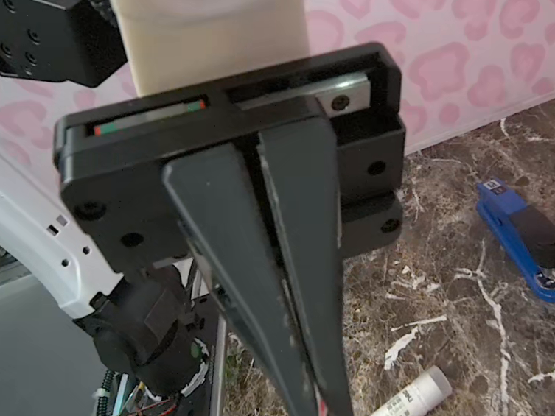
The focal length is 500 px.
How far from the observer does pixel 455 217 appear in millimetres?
553

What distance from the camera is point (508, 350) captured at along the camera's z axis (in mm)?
415

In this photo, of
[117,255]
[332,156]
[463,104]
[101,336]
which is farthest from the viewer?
[463,104]

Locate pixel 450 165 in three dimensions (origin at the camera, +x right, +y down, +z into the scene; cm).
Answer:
(22.9, -5.2, 62.2)

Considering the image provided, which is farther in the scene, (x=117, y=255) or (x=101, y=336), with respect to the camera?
(x=101, y=336)

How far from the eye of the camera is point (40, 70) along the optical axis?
0.235m

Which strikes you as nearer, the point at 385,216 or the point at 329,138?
the point at 329,138

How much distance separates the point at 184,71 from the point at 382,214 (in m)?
0.079

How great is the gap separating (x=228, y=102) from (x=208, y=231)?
0.124 ft

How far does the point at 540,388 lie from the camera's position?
38.1cm

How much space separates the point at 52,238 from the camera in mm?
430

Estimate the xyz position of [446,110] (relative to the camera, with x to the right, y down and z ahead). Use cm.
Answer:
(26.2, -14.1, 73.0)

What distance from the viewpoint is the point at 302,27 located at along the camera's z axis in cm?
14.1

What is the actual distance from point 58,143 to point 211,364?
1.448 ft

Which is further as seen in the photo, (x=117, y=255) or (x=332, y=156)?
(x=117, y=255)

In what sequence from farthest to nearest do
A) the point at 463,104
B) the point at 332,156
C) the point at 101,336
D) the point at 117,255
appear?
the point at 463,104, the point at 101,336, the point at 117,255, the point at 332,156

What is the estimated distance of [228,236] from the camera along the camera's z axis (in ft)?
0.399

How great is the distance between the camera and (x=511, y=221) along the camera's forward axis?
449 mm

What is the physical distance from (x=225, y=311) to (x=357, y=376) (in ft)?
1.117

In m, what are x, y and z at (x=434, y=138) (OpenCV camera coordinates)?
(0.249, -0.102, 0.746)

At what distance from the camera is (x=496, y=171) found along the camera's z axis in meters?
0.577

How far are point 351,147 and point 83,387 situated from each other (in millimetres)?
558

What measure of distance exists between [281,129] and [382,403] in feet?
1.196
